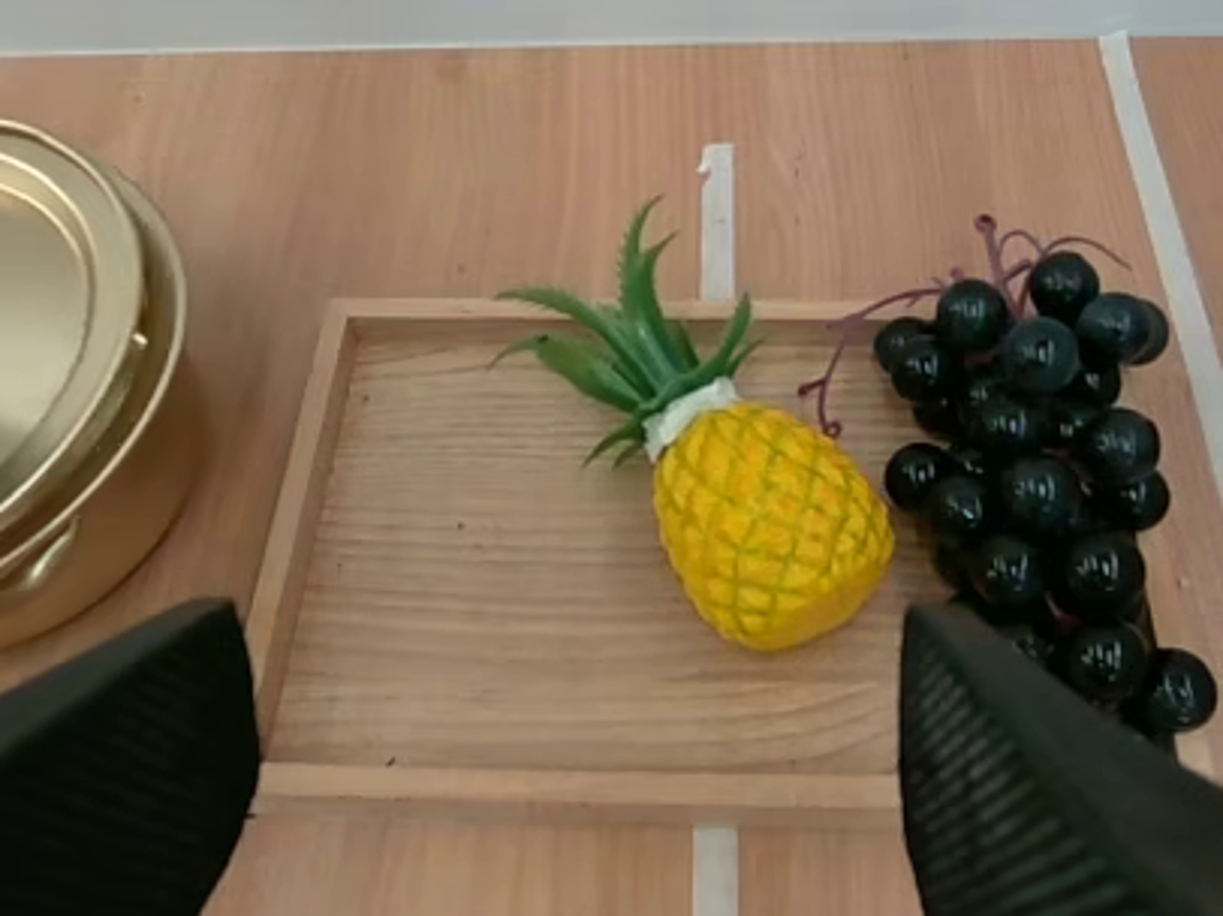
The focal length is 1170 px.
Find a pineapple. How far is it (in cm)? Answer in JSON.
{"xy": [775, 534], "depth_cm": 29.4}
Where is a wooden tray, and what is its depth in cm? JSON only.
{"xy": [480, 640], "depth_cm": 33.9}
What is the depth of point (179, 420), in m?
0.35
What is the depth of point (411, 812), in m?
0.32
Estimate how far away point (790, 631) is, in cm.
30.2
